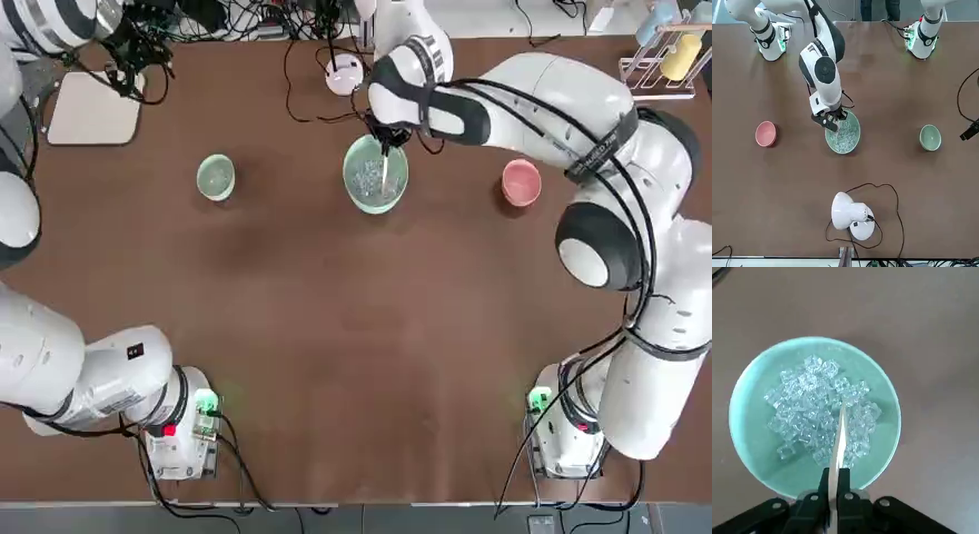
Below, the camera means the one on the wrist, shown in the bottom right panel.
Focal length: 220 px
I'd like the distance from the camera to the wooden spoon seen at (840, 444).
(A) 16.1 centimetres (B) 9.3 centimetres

(A)

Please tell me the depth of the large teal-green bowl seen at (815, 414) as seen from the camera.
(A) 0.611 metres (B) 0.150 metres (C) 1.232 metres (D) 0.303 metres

(D)

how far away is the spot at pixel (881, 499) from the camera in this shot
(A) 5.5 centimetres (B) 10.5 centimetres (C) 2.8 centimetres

(B)

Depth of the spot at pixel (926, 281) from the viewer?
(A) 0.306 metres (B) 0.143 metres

(A)

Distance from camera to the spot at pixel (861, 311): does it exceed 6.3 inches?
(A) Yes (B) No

(A)

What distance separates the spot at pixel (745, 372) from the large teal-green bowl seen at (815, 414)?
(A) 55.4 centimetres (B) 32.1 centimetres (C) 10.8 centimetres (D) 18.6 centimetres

(C)

